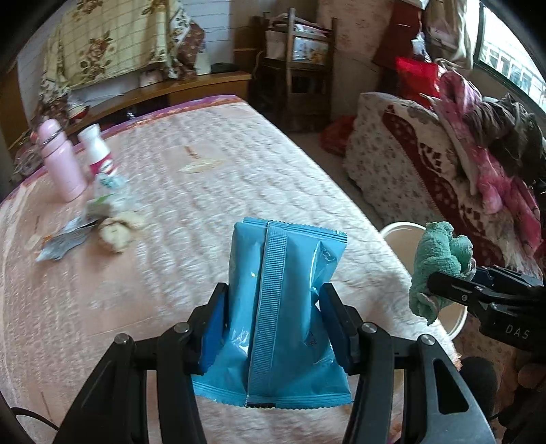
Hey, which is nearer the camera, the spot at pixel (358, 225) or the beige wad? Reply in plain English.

The beige wad is closer to the camera.

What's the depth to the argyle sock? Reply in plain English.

I can't see the argyle sock here.

